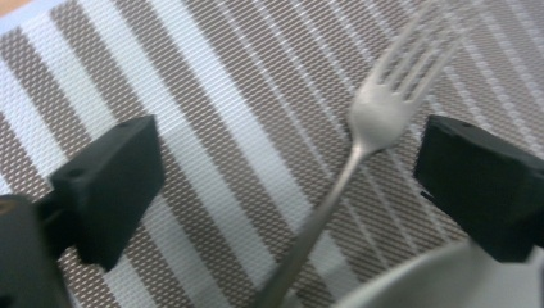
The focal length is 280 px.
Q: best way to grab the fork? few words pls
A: Pinch across the handle
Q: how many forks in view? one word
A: One
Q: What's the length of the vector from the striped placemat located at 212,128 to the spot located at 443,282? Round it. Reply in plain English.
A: Somewhere around 4 in.
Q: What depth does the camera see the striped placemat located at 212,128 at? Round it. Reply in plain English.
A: The depth is 4 in.
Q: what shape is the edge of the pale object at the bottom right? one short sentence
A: Its visible edge is a smooth curve.
